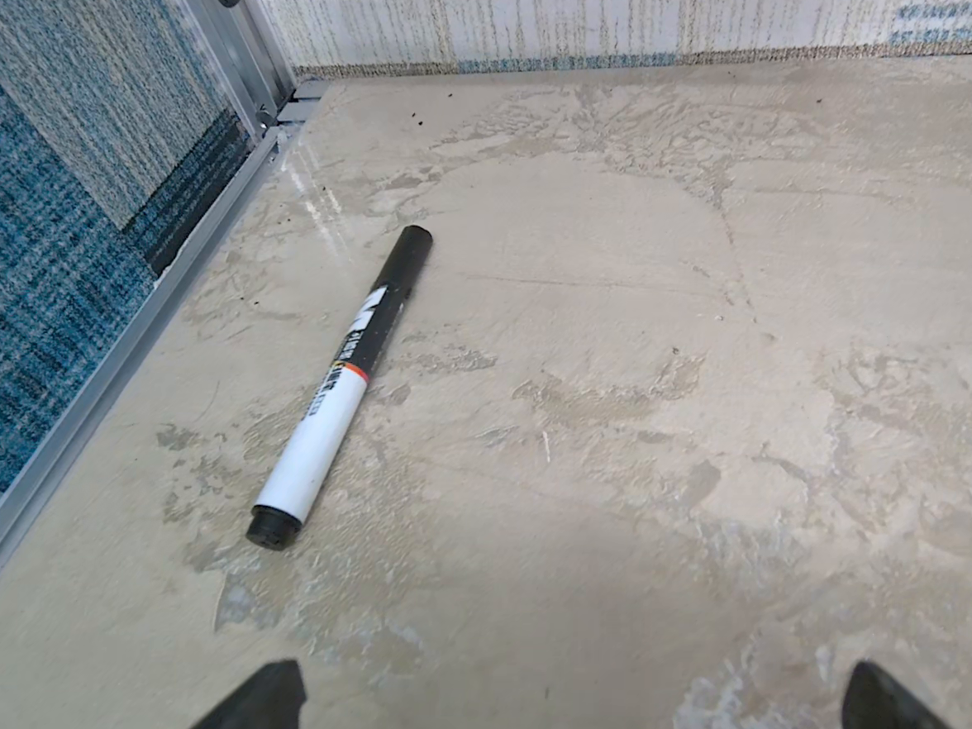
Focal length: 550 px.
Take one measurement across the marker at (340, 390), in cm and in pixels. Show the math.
Actual size ≈ 14.5 cm
Edges: (263, 545), (422, 227)
Size in pixels = √((422 - 263)² + (545 - 227)²) = 356 px
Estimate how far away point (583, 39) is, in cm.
37.8
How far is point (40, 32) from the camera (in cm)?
28.0
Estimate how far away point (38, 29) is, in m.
0.278
